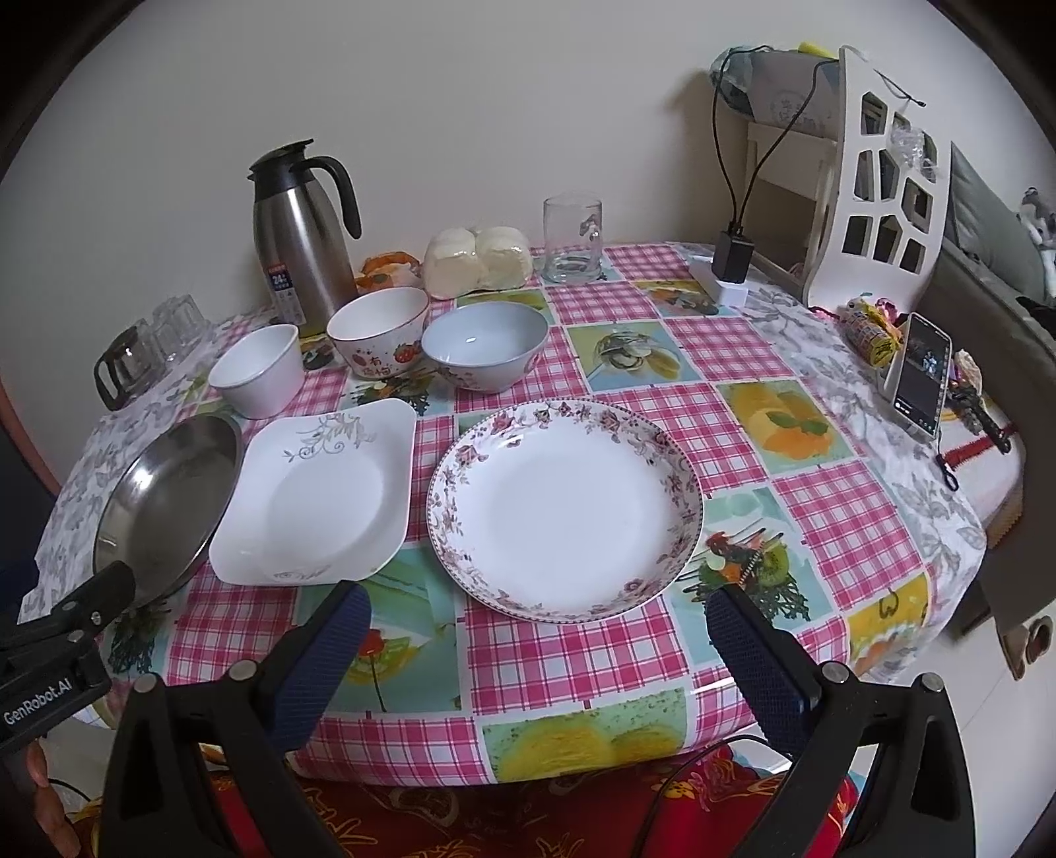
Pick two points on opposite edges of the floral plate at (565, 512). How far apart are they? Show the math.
Real span ≈ 17.9 cm
Edge pixels: (426, 511), (702, 511)
Span in pixels = 702 - 426 = 276 px
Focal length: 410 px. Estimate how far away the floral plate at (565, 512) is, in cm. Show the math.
Distance from the camera = focal length * real span / span in pixels = 410 * 17.9 / 276 = 26.6 cm
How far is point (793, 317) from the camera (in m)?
0.475
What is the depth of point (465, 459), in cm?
29.5
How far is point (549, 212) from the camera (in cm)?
47.1
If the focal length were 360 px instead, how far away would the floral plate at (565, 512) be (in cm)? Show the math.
Distance from the camera = focal length * real span / span in pixels = 360 * 17.9 / 276 = 23.3 cm
